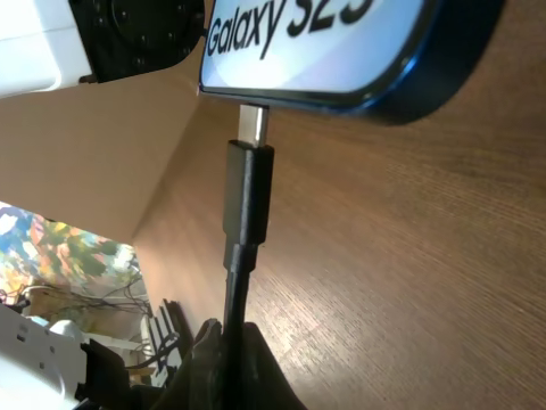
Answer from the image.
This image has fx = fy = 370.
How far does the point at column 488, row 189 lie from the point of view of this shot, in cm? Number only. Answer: 26.4
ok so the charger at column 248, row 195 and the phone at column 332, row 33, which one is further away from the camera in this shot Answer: charger
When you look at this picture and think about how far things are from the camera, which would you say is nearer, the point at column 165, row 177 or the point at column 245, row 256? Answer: point at column 245, row 256
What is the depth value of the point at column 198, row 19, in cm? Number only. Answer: 19.4
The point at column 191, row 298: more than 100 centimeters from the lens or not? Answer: no
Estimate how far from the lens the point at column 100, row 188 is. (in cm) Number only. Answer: 79.0
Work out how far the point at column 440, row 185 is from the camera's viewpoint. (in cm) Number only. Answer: 29.3
